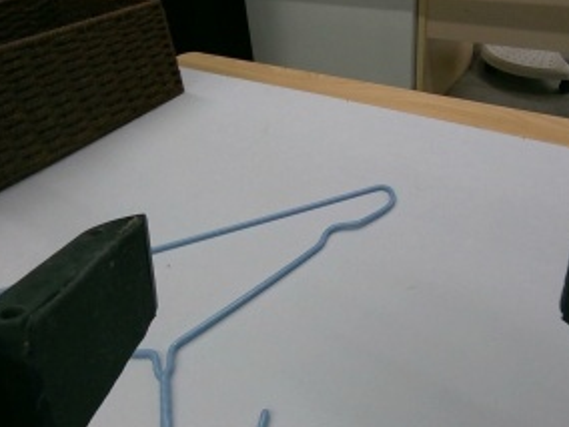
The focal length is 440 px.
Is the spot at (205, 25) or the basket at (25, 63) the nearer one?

the basket at (25, 63)

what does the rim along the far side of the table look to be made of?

It looks like light-coloured wood.

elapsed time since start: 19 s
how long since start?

19 s

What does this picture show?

It's a gripper's view of a blue hanger lying on a white table, with a brown woven basket off to one side.

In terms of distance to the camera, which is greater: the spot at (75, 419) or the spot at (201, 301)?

the spot at (201, 301)

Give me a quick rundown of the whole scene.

A blue hanger lies on a white tabletop with a wooden edge, partly cut off at the bottom of the frame. A dark brown woven basket sits at the upper left. Dark gripper fingers show at the left and right edges.

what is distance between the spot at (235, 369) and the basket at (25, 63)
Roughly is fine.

368 mm

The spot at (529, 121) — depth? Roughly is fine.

449 mm

